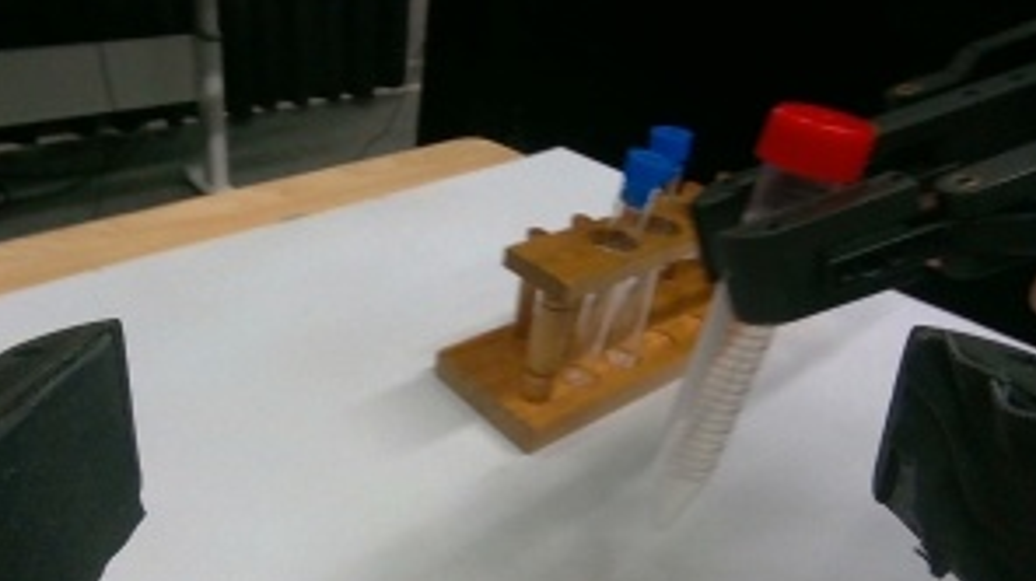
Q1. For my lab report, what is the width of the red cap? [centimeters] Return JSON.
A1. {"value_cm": 2.1}

